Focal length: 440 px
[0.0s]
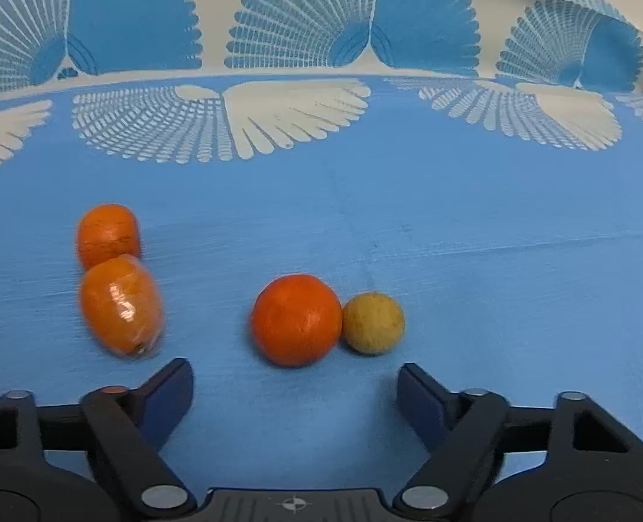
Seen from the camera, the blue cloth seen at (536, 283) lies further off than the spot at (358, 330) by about 36 mm.
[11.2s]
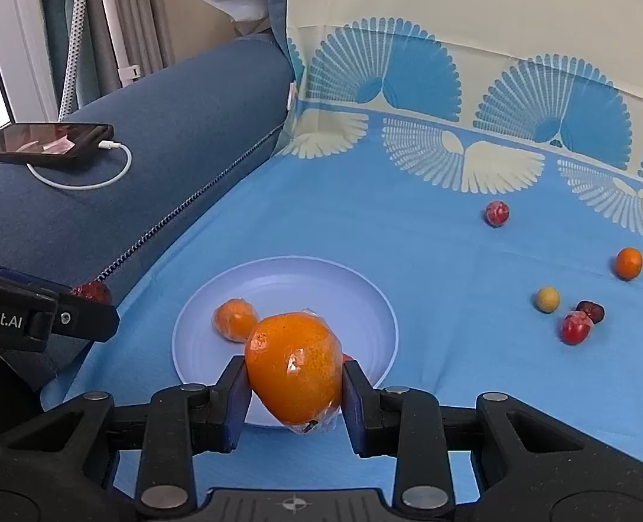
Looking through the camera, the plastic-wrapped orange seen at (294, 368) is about 124 mm away.
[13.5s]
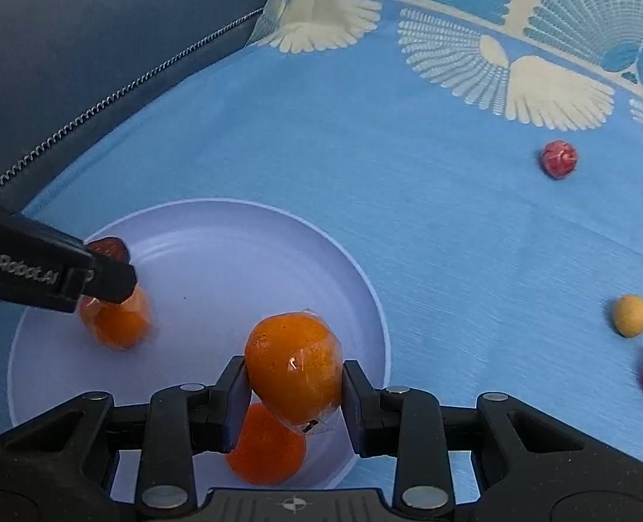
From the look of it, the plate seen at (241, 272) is 251 mm from the camera.
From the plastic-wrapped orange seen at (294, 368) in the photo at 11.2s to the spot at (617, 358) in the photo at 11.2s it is 378 mm.
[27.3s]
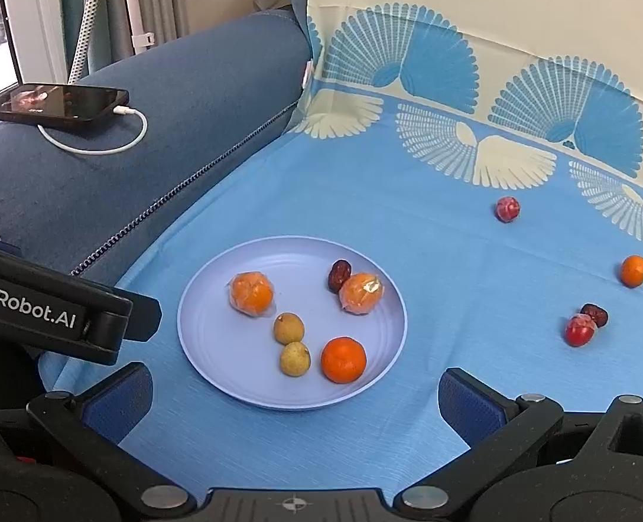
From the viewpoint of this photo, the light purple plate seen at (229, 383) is 335 mm away.
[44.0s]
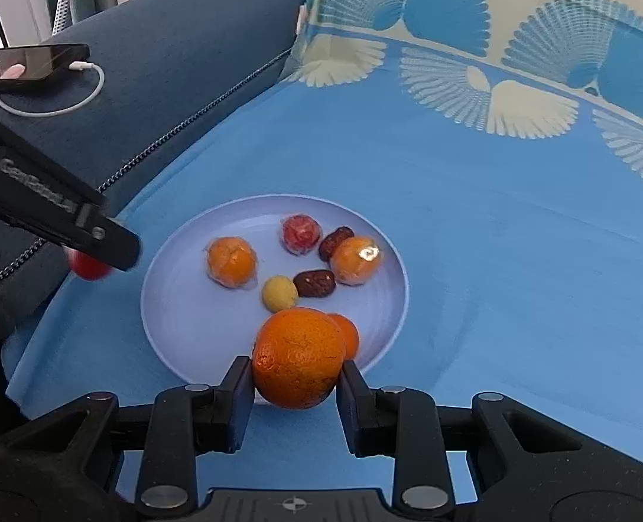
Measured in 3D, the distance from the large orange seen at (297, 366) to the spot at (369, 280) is 213 mm.
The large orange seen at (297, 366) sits 128 mm from the camera.
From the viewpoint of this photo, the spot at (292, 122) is 516 mm away.
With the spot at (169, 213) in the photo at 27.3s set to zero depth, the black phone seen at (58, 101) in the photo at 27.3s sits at -103 mm.
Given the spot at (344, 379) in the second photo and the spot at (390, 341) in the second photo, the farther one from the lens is the spot at (390, 341) in the second photo.
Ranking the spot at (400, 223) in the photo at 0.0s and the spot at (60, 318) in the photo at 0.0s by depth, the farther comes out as the spot at (400, 223) in the photo at 0.0s.
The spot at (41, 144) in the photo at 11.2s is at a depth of 374 mm.
